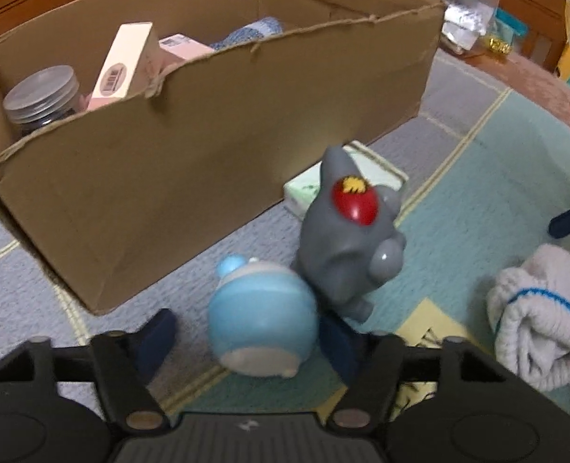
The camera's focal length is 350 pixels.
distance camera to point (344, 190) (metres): 0.118
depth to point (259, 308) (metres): 0.121
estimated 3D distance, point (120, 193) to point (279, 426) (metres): 0.096
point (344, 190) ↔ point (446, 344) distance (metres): 0.060
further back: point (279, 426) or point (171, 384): point (171, 384)
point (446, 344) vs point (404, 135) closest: point (446, 344)
